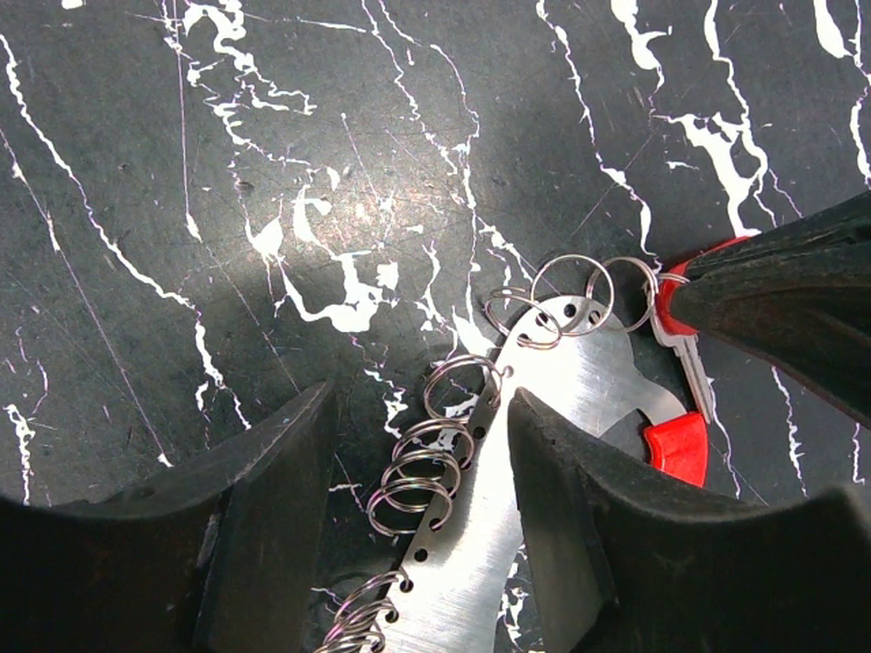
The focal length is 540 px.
- If the camera swivels sideways, in which direction, left or right, does the small metal key at (685, 347) get centred before it is lost?
- right
- If I slice the image with a vertical cut through the gripper, which piece, right or left, would contain the red grip at (678, 441)?
- right
